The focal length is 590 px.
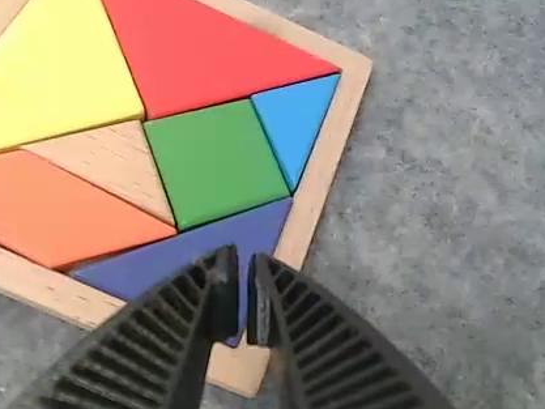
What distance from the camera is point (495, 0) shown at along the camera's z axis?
9.23 inches

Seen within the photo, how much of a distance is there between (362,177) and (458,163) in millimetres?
36

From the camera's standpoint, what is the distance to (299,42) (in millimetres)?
206

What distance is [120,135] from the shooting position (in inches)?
7.08

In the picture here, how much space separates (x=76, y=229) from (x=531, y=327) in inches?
5.56

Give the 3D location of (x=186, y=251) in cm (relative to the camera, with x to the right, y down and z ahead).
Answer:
(-2.5, 1.3, 17.2)

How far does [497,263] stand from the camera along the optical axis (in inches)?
7.71

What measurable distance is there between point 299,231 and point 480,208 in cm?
6.6

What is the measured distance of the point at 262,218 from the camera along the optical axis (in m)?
0.180

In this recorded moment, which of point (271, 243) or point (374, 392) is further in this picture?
point (271, 243)

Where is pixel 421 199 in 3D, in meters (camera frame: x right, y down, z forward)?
(0.049, -0.002, 0.198)

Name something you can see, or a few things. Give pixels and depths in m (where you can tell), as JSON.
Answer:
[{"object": "dark blue triangle", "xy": [188, 256]}, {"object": "tray", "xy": [333, 154], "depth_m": 0.191}]

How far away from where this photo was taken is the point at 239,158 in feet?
0.610

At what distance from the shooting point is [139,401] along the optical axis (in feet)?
0.288

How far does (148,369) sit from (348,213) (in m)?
0.108

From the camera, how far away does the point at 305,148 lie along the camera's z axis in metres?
0.191

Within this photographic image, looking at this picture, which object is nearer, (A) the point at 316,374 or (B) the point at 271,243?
(A) the point at 316,374

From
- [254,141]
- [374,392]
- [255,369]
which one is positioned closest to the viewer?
[374,392]
